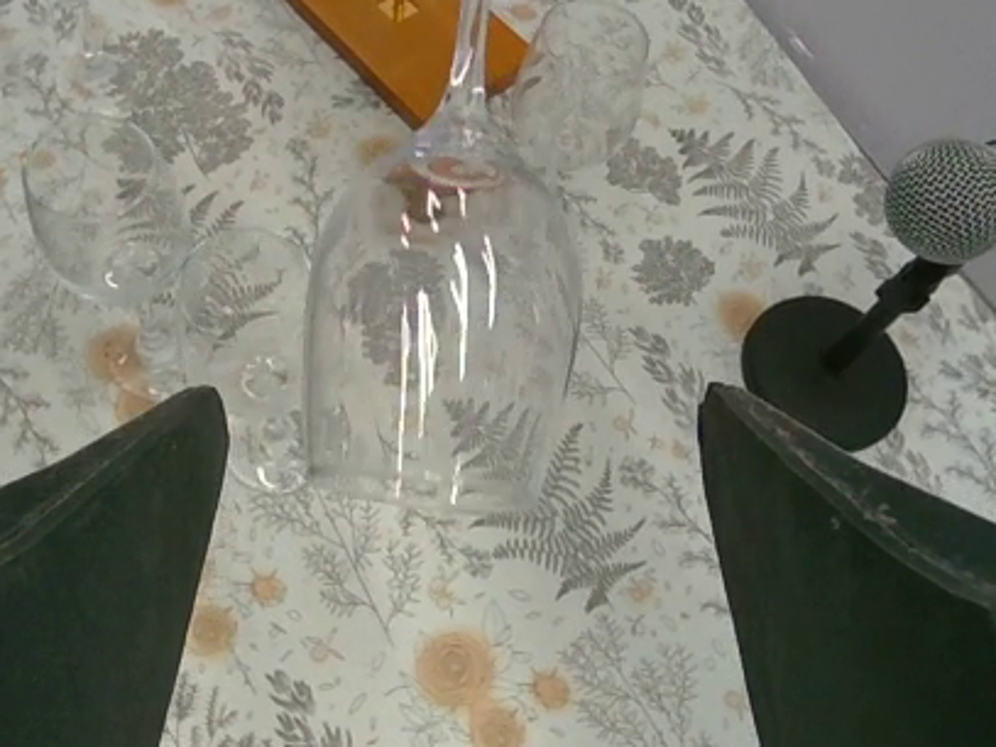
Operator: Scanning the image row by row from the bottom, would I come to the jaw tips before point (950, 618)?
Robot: No.
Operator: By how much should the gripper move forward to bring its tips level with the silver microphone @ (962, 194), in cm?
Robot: 19.2 cm.
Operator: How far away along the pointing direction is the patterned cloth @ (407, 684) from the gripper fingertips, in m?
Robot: 0.094 m.
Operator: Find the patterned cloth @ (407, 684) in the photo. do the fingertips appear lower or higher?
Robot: Higher.
